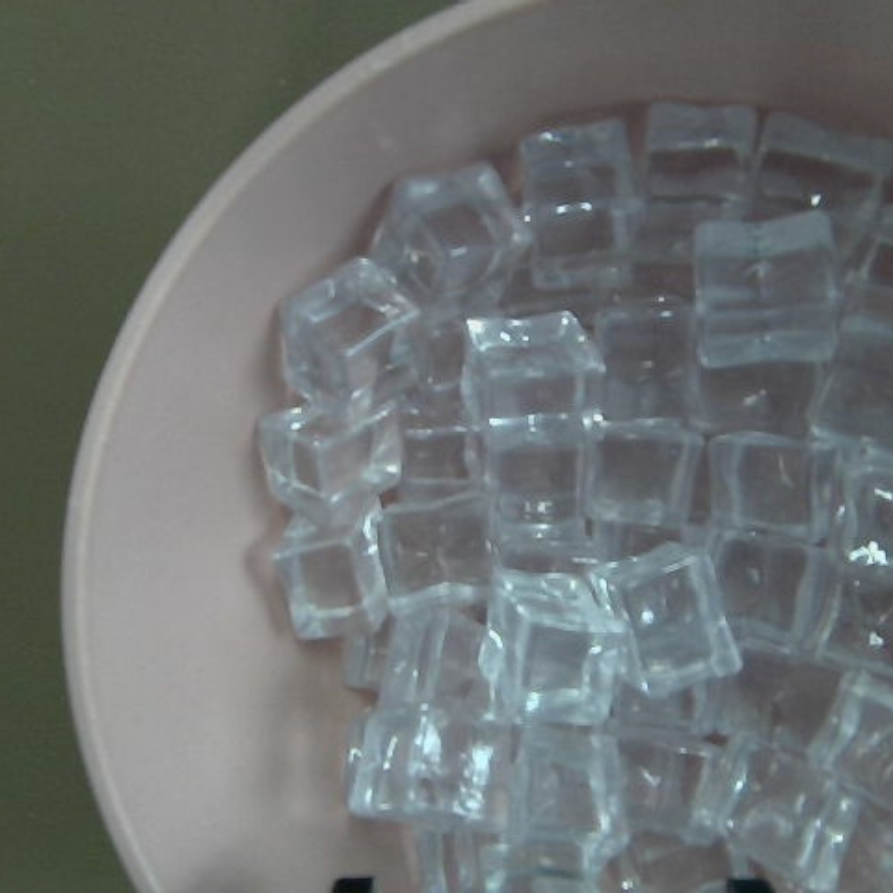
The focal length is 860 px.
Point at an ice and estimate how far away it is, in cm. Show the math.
Pixel: (767, 296)
Edge pixels: (696, 294), (837, 285)
Apparent span = √((837 - 696)² + (294 - 285)²) = 141 px
Real span ≈ 2.5 cm
Depth = focal length × real span / apparent span = 860 × 2.5 / 141 = 15.2 cm
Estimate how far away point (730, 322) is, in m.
0.16
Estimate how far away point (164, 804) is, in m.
0.15
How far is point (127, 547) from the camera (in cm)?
14.6
